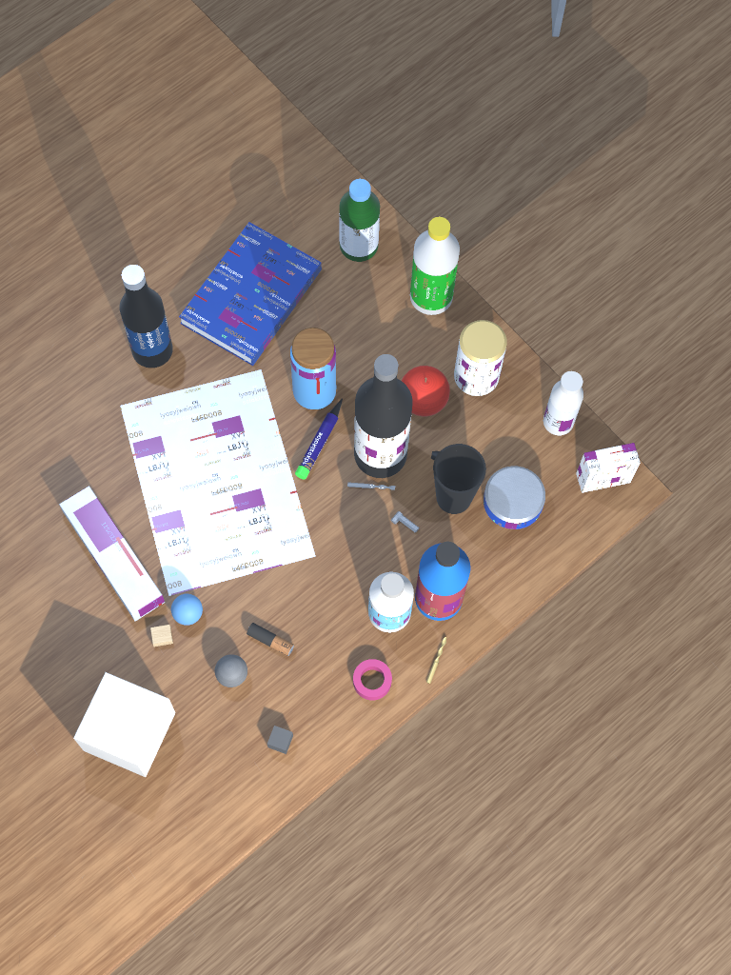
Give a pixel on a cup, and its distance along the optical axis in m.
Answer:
(458, 476), 2.235 m

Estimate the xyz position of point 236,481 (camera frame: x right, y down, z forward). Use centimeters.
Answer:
(-18.3, -0.9, 225.1)

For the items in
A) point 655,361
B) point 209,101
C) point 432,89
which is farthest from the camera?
point 432,89

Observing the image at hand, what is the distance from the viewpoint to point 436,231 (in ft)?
7.099

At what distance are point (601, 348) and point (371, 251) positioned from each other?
2.980 ft

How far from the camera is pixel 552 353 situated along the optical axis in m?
3.137

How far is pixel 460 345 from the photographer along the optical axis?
220.0 cm

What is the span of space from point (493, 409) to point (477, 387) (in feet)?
0.161

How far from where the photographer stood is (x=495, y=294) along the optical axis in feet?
10.434

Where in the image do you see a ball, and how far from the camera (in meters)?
(187, 609), 2.142 meters

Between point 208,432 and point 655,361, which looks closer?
point 208,432

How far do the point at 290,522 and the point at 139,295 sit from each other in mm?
379

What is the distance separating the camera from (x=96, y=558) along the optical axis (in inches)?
85.51

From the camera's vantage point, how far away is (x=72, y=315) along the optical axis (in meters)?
2.339

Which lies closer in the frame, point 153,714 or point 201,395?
point 153,714

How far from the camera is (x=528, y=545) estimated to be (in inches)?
87.59

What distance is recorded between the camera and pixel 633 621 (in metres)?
2.949

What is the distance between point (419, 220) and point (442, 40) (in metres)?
0.441

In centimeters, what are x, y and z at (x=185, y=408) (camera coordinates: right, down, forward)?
(-26.0, -11.3, 228.9)
